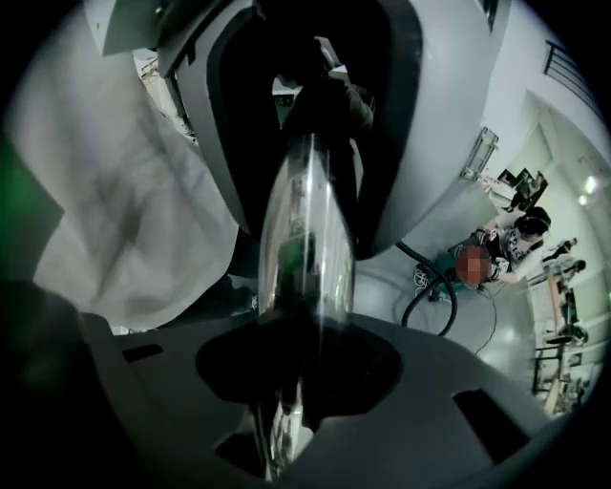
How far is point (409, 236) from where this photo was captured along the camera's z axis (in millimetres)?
1173

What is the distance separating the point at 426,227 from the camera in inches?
48.13

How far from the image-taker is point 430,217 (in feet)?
4.242

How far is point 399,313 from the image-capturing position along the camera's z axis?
0.859 m

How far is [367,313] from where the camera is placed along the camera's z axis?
2.870 feet

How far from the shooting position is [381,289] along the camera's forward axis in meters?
0.951

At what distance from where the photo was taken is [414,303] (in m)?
0.829

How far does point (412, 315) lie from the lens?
0.842m
